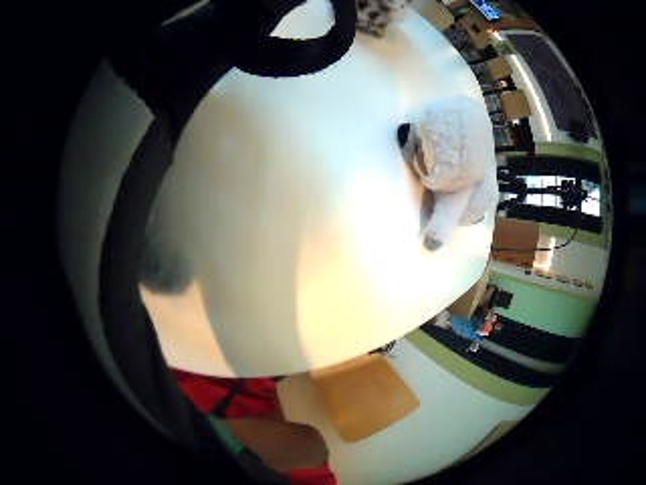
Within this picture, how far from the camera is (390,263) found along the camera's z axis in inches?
6.07

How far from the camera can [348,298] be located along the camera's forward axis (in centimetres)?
14.2

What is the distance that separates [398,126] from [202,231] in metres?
0.201

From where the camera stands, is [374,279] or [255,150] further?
[374,279]

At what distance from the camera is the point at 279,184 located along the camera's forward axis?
10.3 cm

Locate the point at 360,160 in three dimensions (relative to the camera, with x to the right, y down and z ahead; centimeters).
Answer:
(2.8, -6.2, 12.1)

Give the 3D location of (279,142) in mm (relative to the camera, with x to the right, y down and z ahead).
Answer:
(-35, -65, 96)

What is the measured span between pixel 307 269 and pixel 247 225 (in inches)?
2.31

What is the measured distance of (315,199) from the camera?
0.114m

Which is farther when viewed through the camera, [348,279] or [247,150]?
[348,279]

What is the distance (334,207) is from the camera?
0.121m

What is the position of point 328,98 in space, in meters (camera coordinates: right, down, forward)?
(0.000, -0.113, 0.099)

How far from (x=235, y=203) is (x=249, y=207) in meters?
0.010

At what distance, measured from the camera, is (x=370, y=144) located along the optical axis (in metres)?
0.122

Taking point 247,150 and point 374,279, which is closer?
point 247,150

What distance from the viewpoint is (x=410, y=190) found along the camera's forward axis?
0.148 meters

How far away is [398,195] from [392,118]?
82 millimetres

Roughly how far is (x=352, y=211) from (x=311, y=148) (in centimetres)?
6.0

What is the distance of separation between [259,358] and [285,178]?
172mm

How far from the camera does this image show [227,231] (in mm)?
95

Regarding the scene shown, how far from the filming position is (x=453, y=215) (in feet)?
0.400
